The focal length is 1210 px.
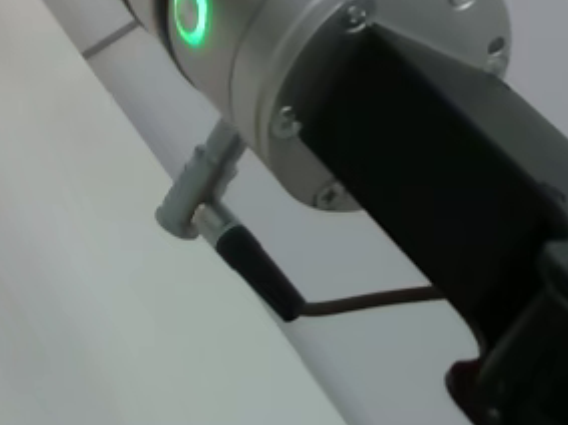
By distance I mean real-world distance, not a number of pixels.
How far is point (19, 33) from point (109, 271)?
122mm

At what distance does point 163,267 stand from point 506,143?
1.412ft

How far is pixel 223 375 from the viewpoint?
592 mm

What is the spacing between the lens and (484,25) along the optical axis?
0.677 ft

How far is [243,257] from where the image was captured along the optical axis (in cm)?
24.0

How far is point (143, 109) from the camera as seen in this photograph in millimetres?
662

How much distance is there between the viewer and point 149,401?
0.53 meters

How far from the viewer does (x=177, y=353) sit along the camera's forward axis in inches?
22.32

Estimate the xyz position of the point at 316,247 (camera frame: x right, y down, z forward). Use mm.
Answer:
(19, 20, 711)

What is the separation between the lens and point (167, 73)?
69.6cm

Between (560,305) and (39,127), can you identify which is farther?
(39,127)

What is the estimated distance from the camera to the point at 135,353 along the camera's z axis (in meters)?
0.54

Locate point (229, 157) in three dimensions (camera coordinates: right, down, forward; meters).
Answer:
(-0.010, -0.011, 0.239)

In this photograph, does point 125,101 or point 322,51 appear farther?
point 125,101

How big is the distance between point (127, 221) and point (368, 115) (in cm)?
40.6

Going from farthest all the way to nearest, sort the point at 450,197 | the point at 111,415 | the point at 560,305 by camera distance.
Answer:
the point at 111,415 > the point at 450,197 > the point at 560,305

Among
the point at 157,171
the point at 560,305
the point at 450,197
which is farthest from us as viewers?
the point at 157,171

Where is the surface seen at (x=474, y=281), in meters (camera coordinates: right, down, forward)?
(0.027, 0.010, 0.169)

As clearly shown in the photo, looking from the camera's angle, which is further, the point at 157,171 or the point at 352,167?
the point at 157,171

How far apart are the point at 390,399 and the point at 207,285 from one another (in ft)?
0.55

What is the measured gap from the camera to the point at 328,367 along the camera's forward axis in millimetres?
718

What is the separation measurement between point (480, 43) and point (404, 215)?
43mm
